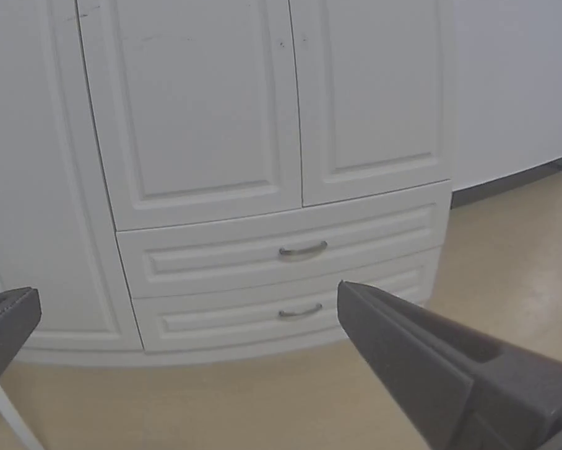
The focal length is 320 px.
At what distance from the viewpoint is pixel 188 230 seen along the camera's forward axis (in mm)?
660

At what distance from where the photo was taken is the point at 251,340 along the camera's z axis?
0.857 meters

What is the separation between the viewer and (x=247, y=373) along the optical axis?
34.05 inches

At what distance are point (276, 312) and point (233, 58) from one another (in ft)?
1.971

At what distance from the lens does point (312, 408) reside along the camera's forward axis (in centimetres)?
77.8

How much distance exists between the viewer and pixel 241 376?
85.5 cm

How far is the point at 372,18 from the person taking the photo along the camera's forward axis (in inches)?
22.26

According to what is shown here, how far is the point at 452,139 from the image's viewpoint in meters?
0.748

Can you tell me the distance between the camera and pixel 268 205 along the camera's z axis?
2.238ft

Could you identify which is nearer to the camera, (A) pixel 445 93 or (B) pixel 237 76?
(B) pixel 237 76

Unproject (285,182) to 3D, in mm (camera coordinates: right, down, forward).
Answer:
(11, -85, 671)

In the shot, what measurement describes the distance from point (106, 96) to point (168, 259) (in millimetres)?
370

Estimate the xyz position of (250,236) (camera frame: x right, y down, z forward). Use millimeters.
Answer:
(-64, 25, 704)

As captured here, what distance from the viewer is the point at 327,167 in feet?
2.238

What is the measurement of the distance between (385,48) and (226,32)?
0.332 metres

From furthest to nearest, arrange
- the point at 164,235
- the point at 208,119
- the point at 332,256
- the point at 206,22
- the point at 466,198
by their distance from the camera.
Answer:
the point at 466,198 > the point at 332,256 > the point at 164,235 > the point at 208,119 > the point at 206,22

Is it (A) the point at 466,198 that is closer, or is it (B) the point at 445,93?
(B) the point at 445,93

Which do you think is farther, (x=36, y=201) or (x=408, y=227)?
(x=408, y=227)

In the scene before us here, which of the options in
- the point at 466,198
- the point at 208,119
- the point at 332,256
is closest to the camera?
the point at 208,119

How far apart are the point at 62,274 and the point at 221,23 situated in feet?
2.126

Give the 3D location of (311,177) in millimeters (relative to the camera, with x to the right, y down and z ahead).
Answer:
(65, -96, 683)

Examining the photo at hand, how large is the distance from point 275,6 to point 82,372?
1028 millimetres

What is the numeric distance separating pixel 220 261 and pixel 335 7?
22.68 inches
